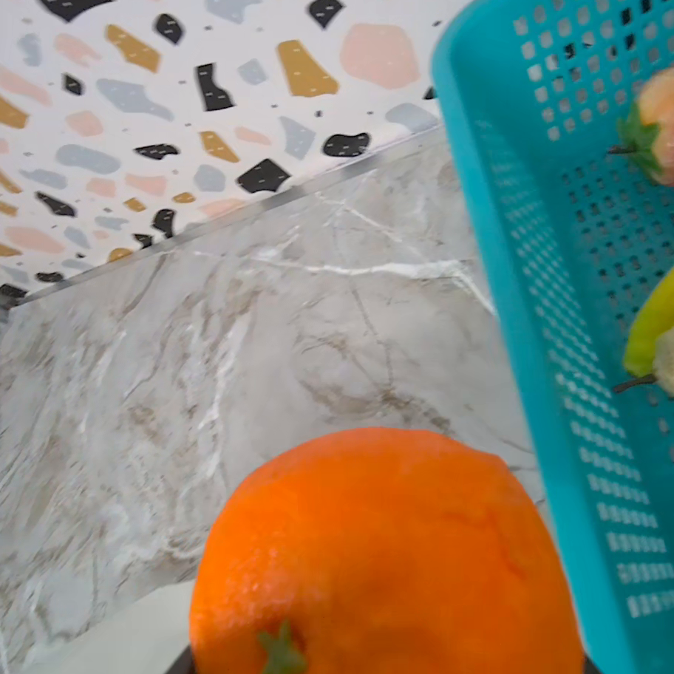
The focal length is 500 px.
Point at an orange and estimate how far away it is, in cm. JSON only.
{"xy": [384, 631], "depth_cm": 7.2}
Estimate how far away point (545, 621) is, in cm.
7.4
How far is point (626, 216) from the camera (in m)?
0.30
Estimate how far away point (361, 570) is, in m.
0.07
